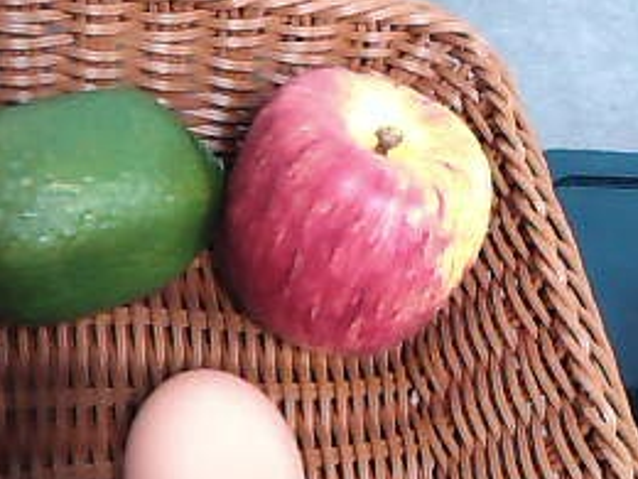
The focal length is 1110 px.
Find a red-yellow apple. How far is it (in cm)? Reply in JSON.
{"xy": [359, 192], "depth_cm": 27.5}
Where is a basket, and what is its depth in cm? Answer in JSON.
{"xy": [479, 470], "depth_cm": 31.6}
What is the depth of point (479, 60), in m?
0.339
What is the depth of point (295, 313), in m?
0.298
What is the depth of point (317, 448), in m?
0.317
